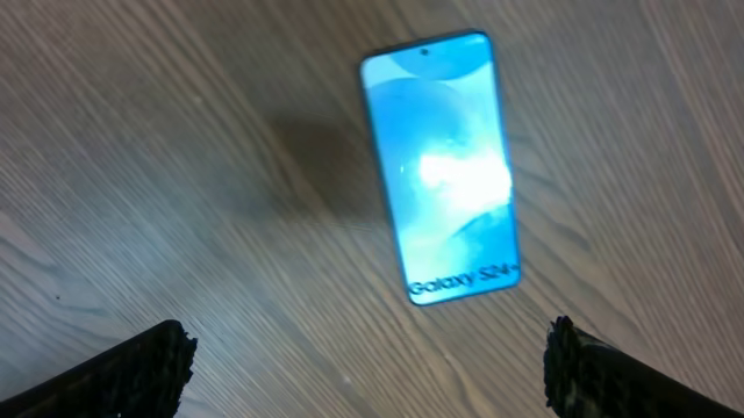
What left-right shift would put the TCP in line with the phone seen at (430, 79)? -> Right 3.2 cm.
How far from the camera would you say the phone seen at (430, 79) is? -> 21.0 cm.
What up/down adjustment of the end effector, in its own frame, centers it on the phone seen at (430, 79)? -> Up 4.5 cm.
